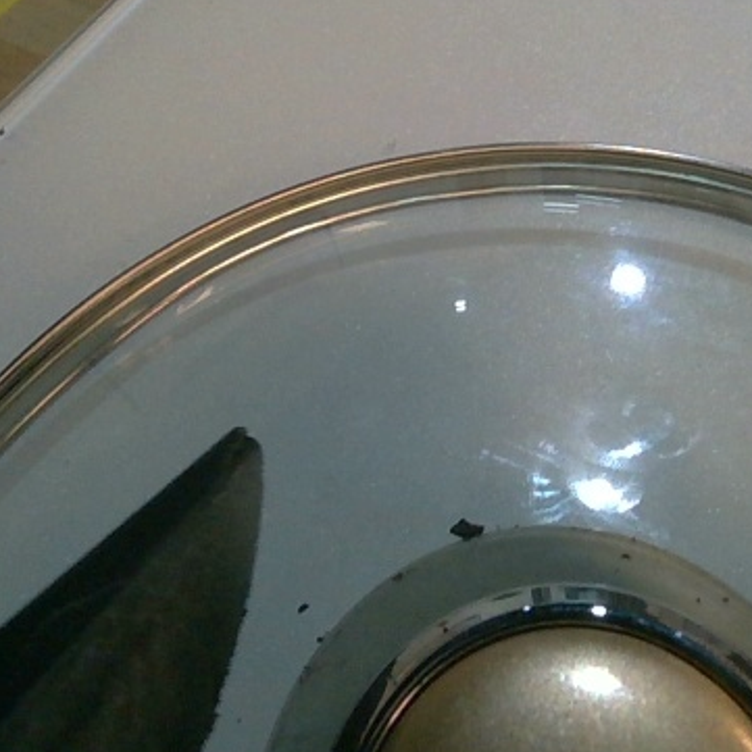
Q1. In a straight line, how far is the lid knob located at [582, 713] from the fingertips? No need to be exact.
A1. about 4 cm

